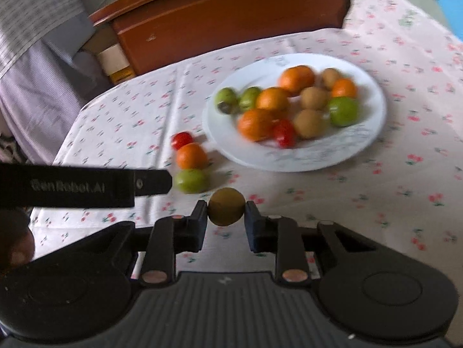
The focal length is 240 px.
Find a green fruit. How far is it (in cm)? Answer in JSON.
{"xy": [192, 181], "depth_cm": 20.8}
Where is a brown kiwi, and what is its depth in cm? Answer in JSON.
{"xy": [226, 206], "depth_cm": 13.4}
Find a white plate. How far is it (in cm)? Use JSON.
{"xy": [368, 133], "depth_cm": 19.0}
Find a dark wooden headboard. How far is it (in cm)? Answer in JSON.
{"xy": [234, 5], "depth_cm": 35.2}
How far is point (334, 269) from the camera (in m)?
0.056
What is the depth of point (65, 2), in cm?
46.1
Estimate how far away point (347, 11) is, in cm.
34.2
